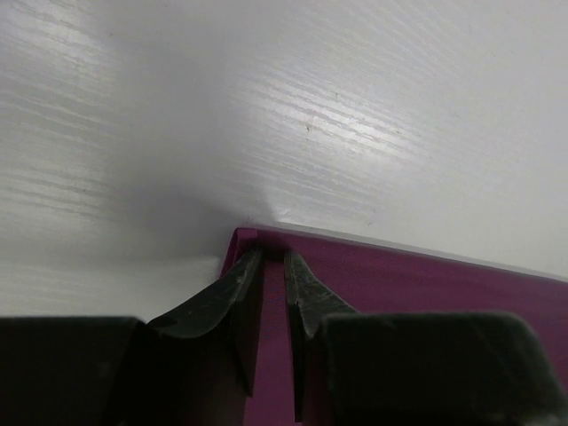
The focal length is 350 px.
Of the spot at (438, 214) and the spot at (390, 87), the one with the larger depth is the spot at (438, 214).
Between the spot at (200, 382) and the spot at (55, 135), the distance is 101 mm.
Between the spot at (200, 382) and the spot at (117, 373), the one that comes first in depth is the spot at (117, 373).
Taking depth into account, the spot at (243, 96) and the spot at (8, 207) are 90 mm apart.
The spot at (55, 135) has a depth from the camera of 114 mm.
From the lens, the spot at (243, 96) is about 128 mm away.
The z-distance from the camera to the spot at (8, 207) is 118 mm.
